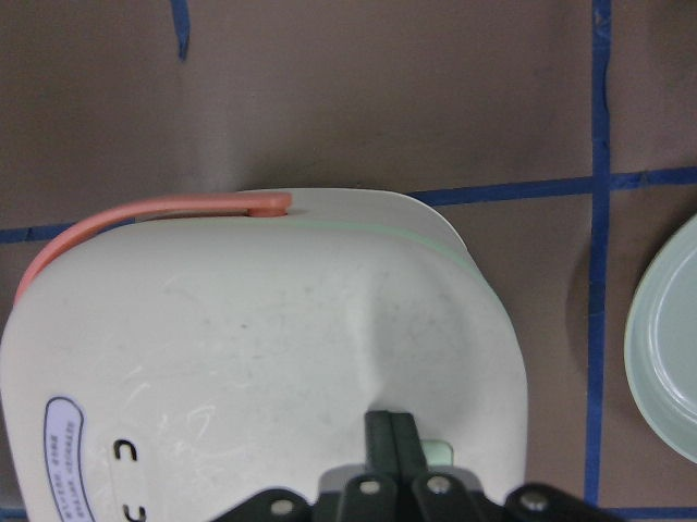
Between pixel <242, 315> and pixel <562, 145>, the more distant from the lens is pixel <562, 145>.
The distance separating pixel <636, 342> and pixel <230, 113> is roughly 28.6 centimetres.
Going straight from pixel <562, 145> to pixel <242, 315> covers 23.0 centimetres.
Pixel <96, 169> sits 33.6 centimetres from the camera.
